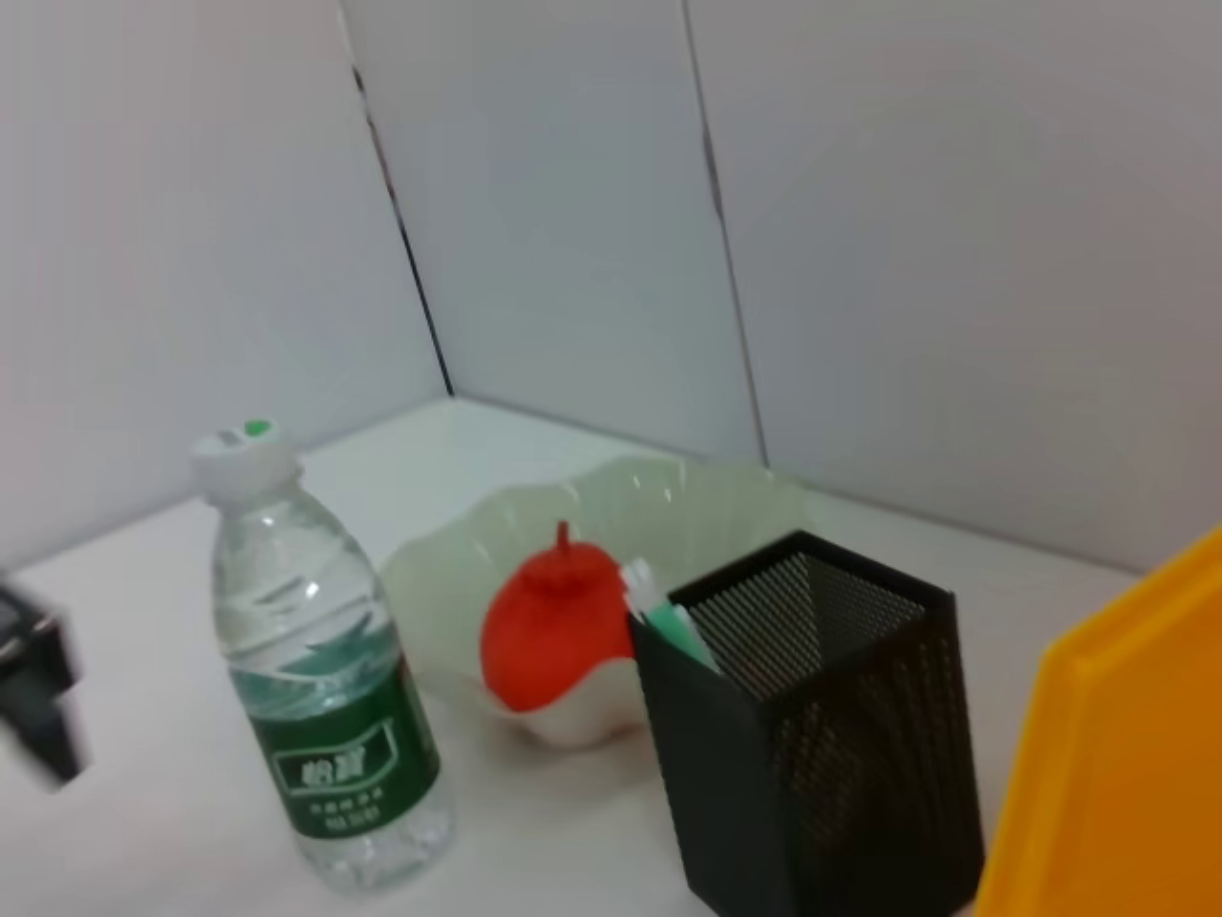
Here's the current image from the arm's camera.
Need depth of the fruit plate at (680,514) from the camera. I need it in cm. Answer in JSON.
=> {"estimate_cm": 59.7}
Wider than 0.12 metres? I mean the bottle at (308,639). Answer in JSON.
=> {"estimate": false}
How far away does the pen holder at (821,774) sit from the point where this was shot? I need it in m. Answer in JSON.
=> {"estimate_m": 0.318}
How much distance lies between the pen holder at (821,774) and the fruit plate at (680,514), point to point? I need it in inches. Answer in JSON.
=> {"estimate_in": 11.3}
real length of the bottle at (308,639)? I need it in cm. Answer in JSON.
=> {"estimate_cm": 17.6}
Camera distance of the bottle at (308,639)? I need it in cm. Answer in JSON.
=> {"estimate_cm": 39.6}
